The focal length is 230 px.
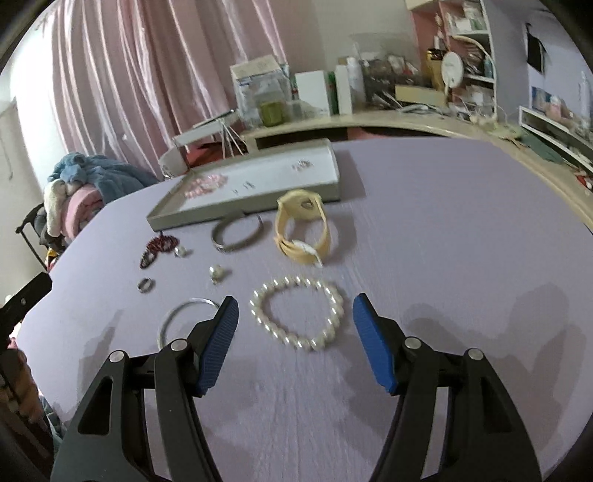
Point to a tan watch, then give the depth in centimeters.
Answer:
[302,232], 24.5 centimeters

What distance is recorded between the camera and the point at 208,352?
7.3cm

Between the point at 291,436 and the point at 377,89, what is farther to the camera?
the point at 377,89

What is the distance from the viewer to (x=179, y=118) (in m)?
0.949

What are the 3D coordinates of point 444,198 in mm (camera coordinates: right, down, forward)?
(188, -55, 243)

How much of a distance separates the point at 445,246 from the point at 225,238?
241mm

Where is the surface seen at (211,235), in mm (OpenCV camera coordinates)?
(-103, -7, 266)

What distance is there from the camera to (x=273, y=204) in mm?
279

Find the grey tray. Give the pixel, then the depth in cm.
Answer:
[245,208], 28.4 cm

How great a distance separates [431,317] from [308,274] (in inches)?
4.32

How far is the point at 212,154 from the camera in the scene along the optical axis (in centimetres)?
85.5

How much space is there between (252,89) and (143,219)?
629 mm

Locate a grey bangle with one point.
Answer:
(237, 233)

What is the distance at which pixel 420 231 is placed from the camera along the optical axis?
0.208m

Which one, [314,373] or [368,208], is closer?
[314,373]

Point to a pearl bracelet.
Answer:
(297, 315)

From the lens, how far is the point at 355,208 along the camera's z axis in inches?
10.19

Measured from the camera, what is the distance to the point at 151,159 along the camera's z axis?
3.567ft

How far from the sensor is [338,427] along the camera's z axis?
0.100 m

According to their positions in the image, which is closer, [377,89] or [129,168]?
[377,89]

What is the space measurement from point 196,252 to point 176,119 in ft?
3.505
